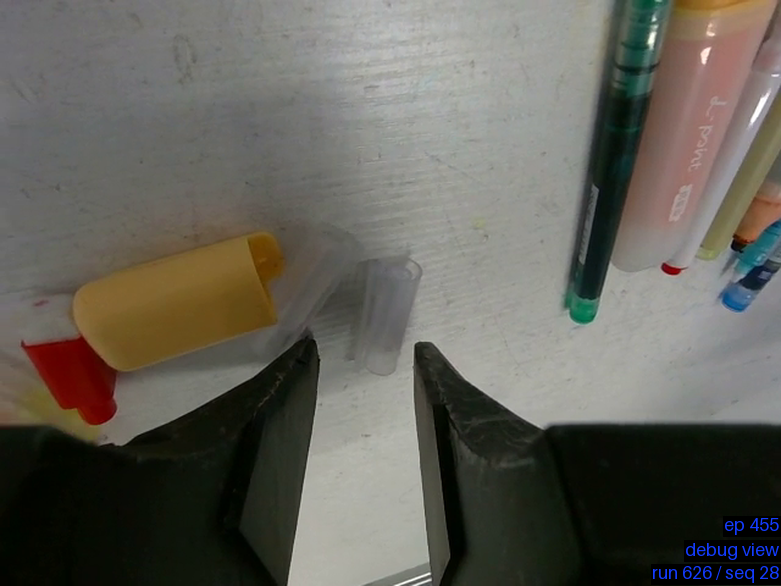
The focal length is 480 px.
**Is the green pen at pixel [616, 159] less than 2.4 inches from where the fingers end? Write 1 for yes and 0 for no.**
0

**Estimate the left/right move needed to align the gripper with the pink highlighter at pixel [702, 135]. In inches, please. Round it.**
Right by 3 inches

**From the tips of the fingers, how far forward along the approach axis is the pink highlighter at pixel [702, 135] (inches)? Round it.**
~1 inch

